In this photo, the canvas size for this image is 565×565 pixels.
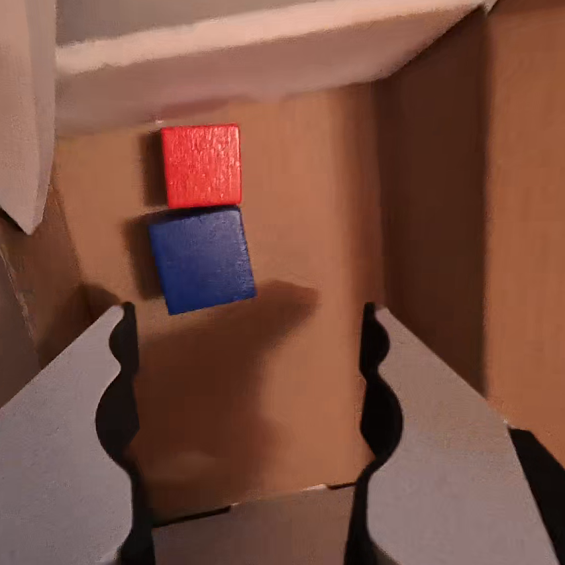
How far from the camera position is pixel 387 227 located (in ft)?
0.591

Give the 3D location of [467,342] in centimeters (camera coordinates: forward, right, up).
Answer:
(14.4, 4.9, -1.7)

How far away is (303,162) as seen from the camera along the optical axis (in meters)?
0.172

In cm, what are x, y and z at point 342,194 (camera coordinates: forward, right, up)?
(17.6, 1.8, 2.7)

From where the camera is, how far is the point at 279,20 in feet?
0.364

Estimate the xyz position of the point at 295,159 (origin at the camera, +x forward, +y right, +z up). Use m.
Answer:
(0.171, 0.004, 0.036)

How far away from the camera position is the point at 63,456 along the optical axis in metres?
0.079

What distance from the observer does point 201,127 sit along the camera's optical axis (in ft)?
0.469

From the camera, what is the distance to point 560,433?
0.443 feet

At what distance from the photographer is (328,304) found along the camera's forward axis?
18.5 cm

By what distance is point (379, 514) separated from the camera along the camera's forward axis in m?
0.072

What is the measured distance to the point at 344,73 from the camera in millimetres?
150
